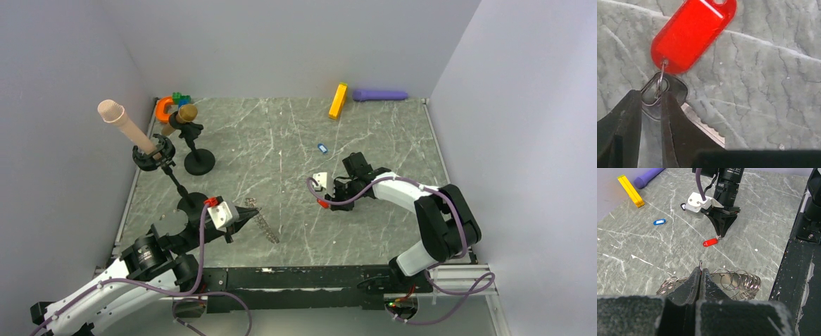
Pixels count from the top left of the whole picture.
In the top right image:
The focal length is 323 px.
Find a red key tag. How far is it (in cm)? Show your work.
Location: (694, 28)
Edges: (676, 13), (712, 43)
Span in the image = sqrt((712 - 676)^2 + (43 - 13)^2) = 47 px
Actual span ≈ 2.2 cm
Depth = focal length * actual span / span in the image = 323 * 2.2 / 47 = 15.1 cm
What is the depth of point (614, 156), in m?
0.077
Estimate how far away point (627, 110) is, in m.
0.115
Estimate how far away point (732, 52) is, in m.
0.155
